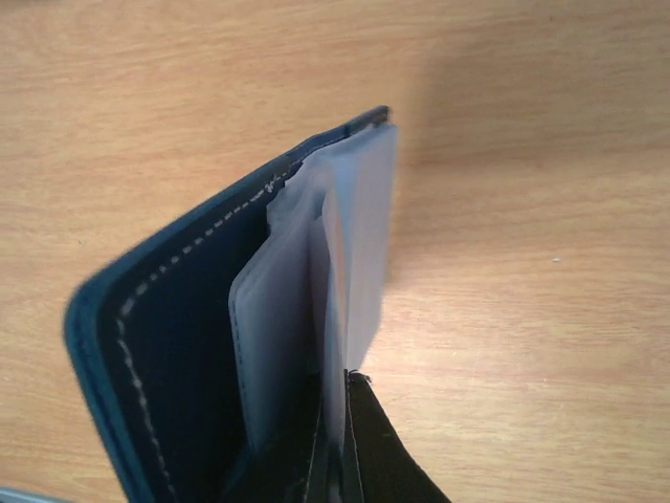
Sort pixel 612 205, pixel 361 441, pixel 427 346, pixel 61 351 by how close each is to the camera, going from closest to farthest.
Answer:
1. pixel 361 441
2. pixel 612 205
3. pixel 427 346
4. pixel 61 351

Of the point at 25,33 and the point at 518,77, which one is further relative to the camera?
the point at 25,33

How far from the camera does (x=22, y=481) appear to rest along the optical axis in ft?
1.07

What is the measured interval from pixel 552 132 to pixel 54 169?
299 mm

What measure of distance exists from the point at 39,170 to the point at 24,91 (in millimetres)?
52

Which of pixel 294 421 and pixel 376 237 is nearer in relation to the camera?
pixel 294 421

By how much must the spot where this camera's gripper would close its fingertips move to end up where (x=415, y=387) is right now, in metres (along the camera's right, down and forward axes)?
(0.045, 0.043, 0.131)

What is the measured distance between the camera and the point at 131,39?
243 mm

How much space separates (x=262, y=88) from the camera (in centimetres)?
22.6

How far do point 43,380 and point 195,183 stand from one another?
0.657 feet

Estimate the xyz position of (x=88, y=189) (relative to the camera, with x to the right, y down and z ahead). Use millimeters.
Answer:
(-159, -39, 267)

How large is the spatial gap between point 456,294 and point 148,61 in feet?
0.73

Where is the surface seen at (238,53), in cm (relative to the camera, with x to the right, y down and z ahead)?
(-5.2, -10.8, 22.6)

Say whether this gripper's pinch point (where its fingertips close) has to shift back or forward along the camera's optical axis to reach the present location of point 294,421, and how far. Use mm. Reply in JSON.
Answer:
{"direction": "back", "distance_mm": 27}

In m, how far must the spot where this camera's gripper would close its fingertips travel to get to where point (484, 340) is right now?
0.14

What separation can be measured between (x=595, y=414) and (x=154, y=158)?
0.920 ft

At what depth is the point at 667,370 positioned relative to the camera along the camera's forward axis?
0.19 meters

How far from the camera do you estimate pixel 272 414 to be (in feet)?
0.24

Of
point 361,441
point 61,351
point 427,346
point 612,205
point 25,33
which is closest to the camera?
point 361,441

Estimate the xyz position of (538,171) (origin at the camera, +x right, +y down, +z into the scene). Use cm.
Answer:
(9.8, -3.7, 19.5)

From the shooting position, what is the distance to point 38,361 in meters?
0.30

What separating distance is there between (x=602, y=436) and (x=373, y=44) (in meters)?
0.23

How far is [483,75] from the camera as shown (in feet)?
0.64

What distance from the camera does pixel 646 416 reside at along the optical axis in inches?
7.76

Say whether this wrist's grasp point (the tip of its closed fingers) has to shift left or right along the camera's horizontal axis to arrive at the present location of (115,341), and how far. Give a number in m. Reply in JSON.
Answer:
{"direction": "left", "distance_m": 0.025}

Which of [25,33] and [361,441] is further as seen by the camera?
[25,33]

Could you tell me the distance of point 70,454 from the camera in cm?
30.7
